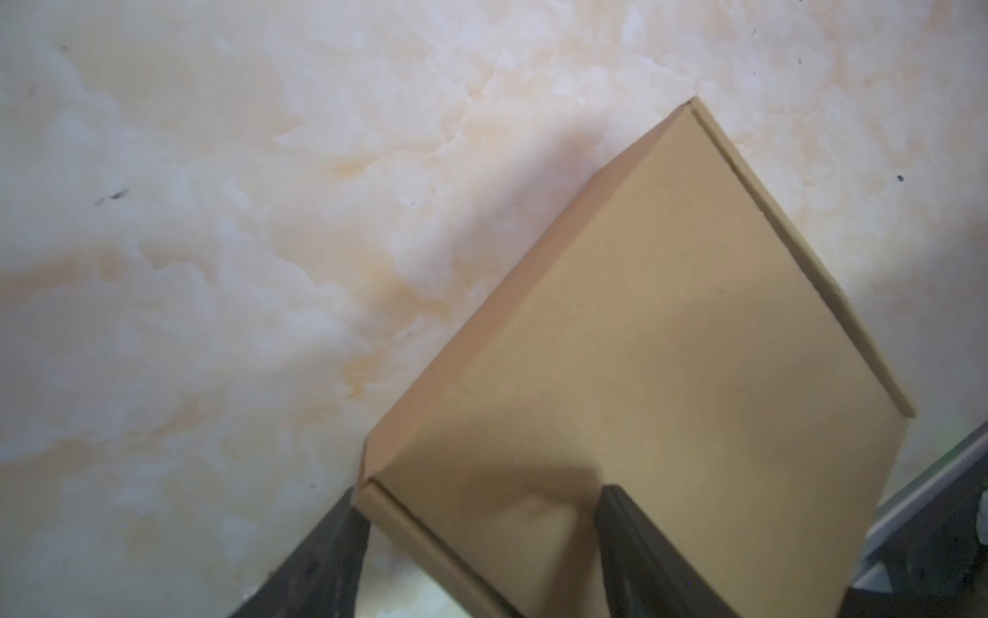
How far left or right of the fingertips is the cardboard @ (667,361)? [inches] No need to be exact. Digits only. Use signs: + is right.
2
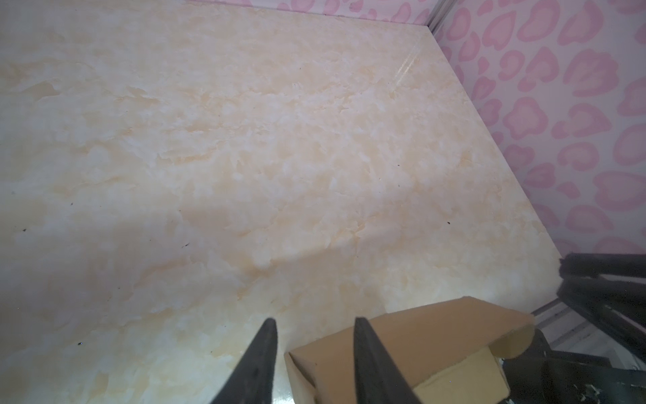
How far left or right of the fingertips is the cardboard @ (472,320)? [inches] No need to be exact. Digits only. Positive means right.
5
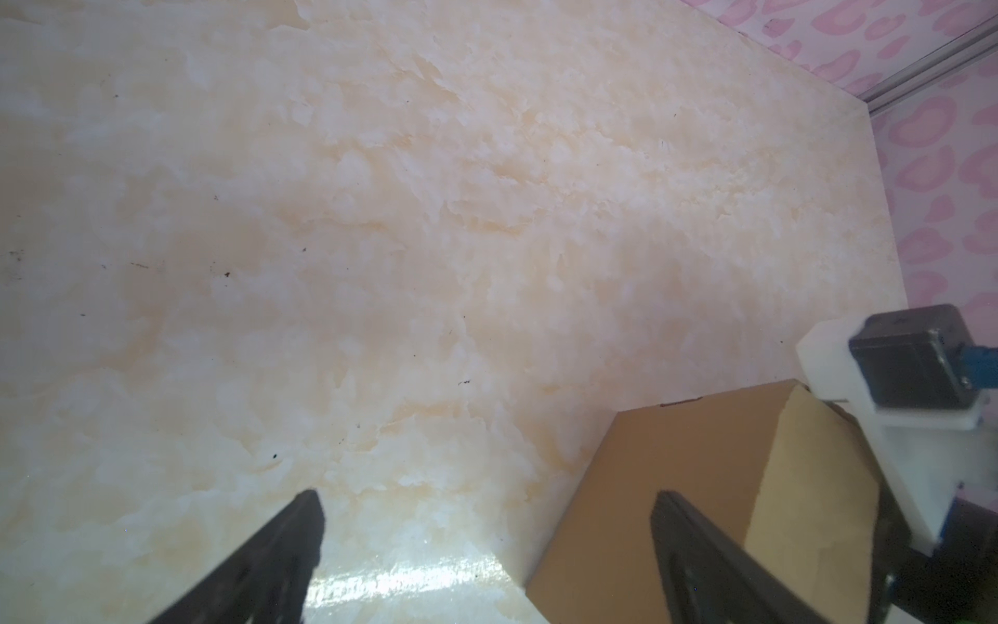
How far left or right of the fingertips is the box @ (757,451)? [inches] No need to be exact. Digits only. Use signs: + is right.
5
